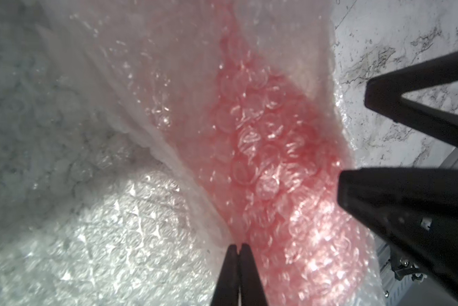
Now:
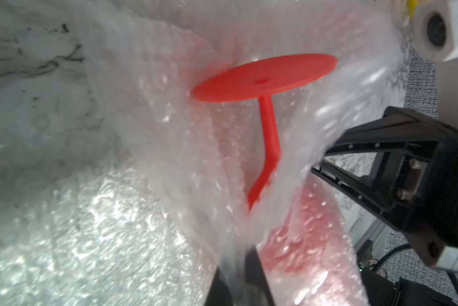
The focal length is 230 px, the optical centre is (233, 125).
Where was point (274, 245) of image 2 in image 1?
[223, 155]
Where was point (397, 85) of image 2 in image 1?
out of view
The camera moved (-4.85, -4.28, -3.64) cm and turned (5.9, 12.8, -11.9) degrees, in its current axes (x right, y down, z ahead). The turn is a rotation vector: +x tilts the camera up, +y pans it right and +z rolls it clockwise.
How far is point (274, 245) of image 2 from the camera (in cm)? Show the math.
Match in image 1: (223, 155)
Lens distortion: small, but non-square pixels can throw off triangulation
Estimated depth ≈ 12.3 cm
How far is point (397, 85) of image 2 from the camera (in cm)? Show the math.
Match in image 1: out of view, so can't triangulate
Estimated depth ≈ 46.3 cm
